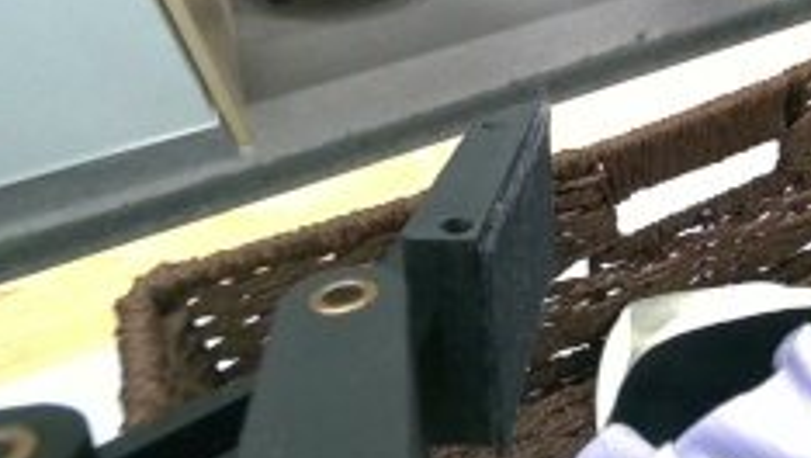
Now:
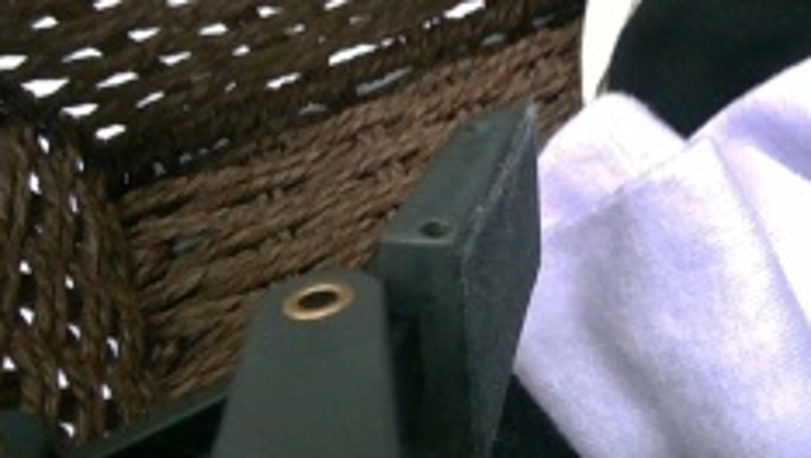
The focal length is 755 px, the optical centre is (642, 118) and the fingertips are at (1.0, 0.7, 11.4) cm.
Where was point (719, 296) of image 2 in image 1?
out of view
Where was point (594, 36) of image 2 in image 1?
[604, 388]
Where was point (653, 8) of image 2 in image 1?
[641, 369]
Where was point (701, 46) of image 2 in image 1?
[672, 394]
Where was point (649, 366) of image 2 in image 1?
out of view
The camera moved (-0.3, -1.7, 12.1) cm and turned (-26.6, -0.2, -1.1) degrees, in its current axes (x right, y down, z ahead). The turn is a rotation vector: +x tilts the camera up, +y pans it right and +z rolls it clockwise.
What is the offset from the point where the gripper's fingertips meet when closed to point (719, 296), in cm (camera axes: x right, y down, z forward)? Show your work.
Same point in image 1: out of view, so can't triangulate
Depth by eye ≈ 12.1 cm
Right of the camera = (x - centre x) · depth / focal length = (719 - 642) · 12.1 / 755 = 1.2 cm
Down from the camera = (y - centre y) · depth / focal length = (296 - 118) · 12.1 / 755 = 2.9 cm
From the fingertips = (right, down, depth) - fingertips = (1.2, 2.9, 12.1) - (1.0, 0.7, 11.4) = (0.2, 2.2, 0.7) cm
Between the fingers? no
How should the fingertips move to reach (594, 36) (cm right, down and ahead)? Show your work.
Same point in image 1: (604, 388)
Lens distortion: small, but the shift is too small to rely on once the turn is undone
Depth by eye ≈ 18.3 cm
Right of the camera = (x - centre x) · depth / focal length = (594 - 642) · 18.3 / 755 = -1.2 cm
Down from the camera = (y - centre y) · depth / focal length = (36 - 118) · 18.3 / 755 = -2.0 cm
From the fingertips = (right, down, depth) - fingertips = (-1.2, -2.0, 18.3) - (1.0, 0.7, 11.4) = (-2.2, -2.7, 6.9) cm
Between the fingers? no
